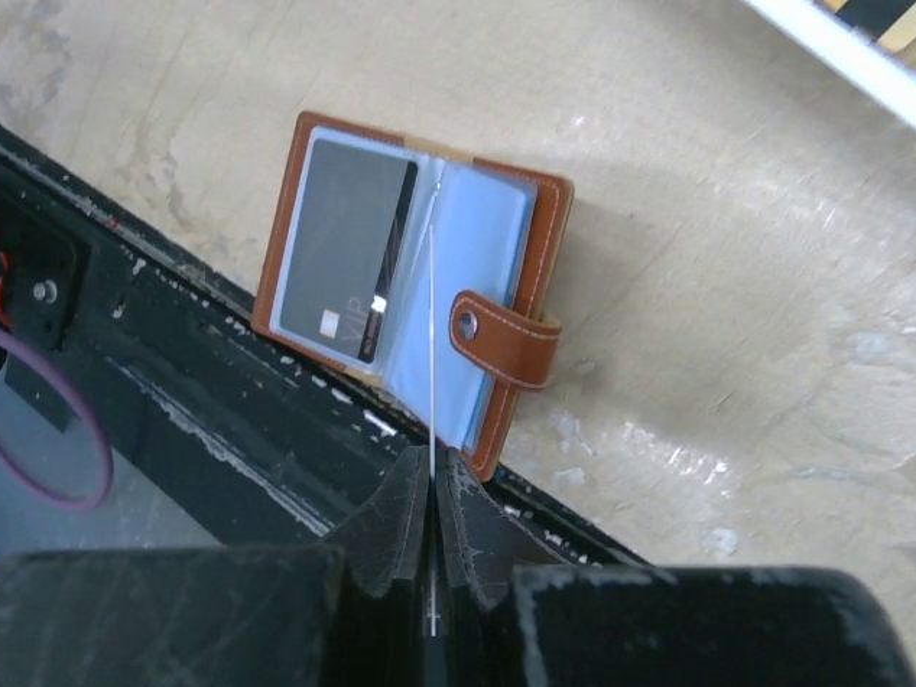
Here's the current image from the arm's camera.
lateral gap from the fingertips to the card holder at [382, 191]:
Left by 2.2 centimeters.
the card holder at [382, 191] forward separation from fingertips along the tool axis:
14.1 centimeters.
